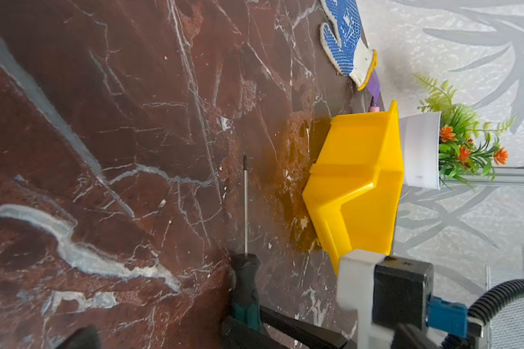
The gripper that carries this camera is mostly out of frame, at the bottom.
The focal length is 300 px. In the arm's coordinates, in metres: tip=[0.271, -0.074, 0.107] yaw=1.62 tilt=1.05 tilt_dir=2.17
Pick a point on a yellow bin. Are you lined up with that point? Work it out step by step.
Yellow bin: at (353, 188)
Where the gripper would land if lowered straight down: (84, 280)
Gap right in the image ~ 0.242 m
Gap up in the image ~ 0.031 m
Image right, in the arm's axes = (cos(yaw), sin(yaw)) = (cos(1.62), sin(1.62)) = (-0.049, 0.999)
Image up, in the arm's axes = (-sin(yaw), cos(yaw)) = (-0.999, -0.049)
Move = gap right * image right + gap up * image up = 0.242 * (-0.049, 0.999) + 0.031 * (-0.999, -0.049) = (-0.043, 0.240) m
Goal = tip + move = (0.271, -0.074) + (-0.043, 0.240) = (0.228, 0.166) m
Length of the move = sqrt((-0.043)**2 + 0.240**2) = 0.244 m
Lined up (within 0.02 m)? 0.244 >= 0.02, so no
